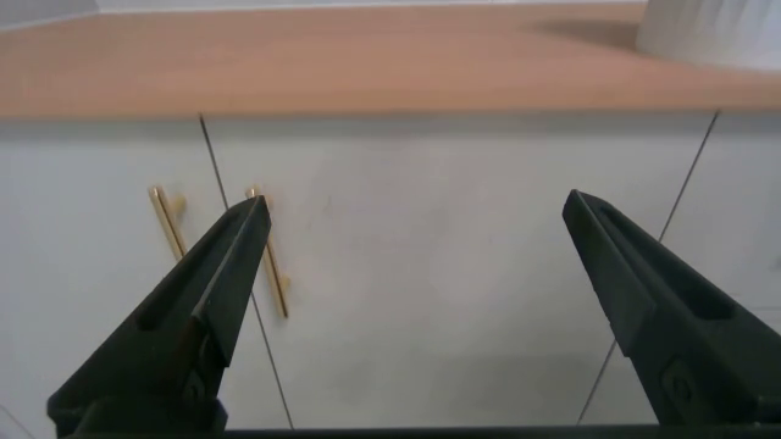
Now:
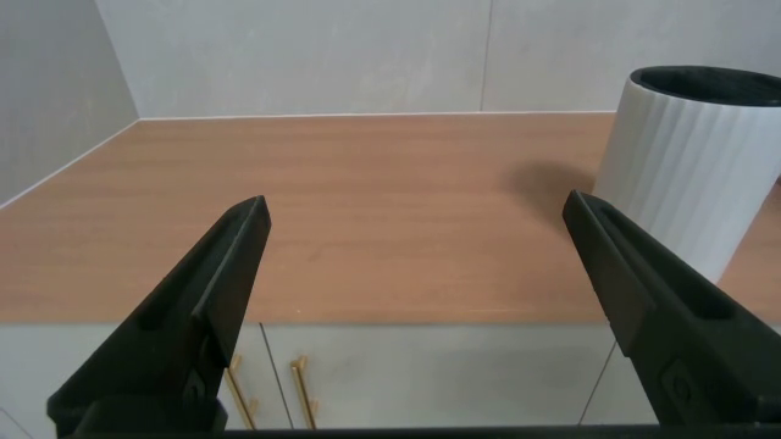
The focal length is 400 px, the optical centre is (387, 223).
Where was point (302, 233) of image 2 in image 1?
[273, 52]
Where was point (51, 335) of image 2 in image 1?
out of view
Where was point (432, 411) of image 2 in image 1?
[443, 288]
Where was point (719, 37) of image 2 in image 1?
out of view
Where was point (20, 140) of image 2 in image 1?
out of view
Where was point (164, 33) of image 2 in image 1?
out of view
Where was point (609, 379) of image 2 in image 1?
[682, 231]
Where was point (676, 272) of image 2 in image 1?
on the gripper
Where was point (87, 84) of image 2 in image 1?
out of view
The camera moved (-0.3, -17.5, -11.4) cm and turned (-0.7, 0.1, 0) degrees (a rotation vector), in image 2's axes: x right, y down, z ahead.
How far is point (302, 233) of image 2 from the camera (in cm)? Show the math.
Match in image 1: (273, 52)
Lens distortion: small
With the camera's turn undone = (273, 52) rotated by (0.7, -0.1, 0) degrees = (272, 46)
Shift in y = 46 − 233 = -187 px
Pixels from centre = 46 − 223 = -177 px
Depth = (focal length × move down − pixels from centre × move ahead) ÷ shift = (400 × (-17.5) − (-177) × (-11.4)) ÷ (-187) = (-7000 − 2017.8) ÷ (-187) = -9017.8 ÷ (-187) = 48.2 cm
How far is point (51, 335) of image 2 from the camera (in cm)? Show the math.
Match in image 1: out of view, so can't triangulate
Depth ≈ 39.3 cm
